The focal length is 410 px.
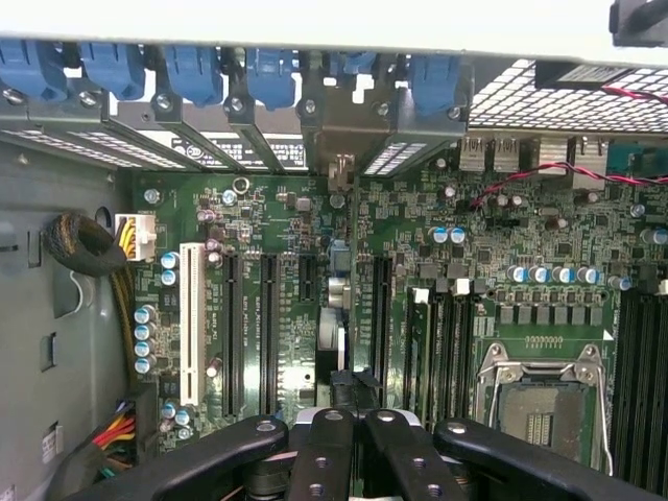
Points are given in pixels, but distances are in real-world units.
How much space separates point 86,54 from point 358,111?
69mm

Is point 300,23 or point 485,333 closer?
point 300,23

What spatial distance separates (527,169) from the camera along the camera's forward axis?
0.212m

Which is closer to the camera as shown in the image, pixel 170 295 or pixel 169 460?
pixel 169 460

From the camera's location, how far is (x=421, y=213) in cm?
22.7

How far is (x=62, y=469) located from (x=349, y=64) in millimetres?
193

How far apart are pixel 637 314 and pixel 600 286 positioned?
27 millimetres

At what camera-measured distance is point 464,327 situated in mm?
229

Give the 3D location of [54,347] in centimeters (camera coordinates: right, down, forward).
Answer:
(-11.7, 3.8, 17.0)

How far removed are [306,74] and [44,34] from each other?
60mm

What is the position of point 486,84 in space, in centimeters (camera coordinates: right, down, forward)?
(5.0, -5.5, 13.1)

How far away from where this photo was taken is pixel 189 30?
73mm

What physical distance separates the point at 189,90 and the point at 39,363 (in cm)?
13.0

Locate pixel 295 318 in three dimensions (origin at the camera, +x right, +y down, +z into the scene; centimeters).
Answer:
(-2.1, 3.5, 22.8)

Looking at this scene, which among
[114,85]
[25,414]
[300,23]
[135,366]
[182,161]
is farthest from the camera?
[135,366]

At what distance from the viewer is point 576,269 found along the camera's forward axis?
0.759 feet

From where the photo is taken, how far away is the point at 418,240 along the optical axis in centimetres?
22.8

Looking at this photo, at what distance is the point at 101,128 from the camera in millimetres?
122

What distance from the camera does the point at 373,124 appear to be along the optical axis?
0.115 metres

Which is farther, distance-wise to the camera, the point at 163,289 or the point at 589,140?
the point at 163,289

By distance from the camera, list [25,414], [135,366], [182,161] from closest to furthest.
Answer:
[25,414] → [182,161] → [135,366]

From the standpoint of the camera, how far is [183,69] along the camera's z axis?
9.9 cm

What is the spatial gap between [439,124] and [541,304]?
0.160 m
